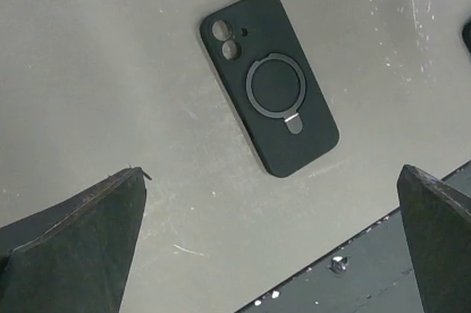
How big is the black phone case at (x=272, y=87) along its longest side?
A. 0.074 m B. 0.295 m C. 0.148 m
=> C
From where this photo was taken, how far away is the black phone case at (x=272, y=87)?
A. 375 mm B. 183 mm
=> A
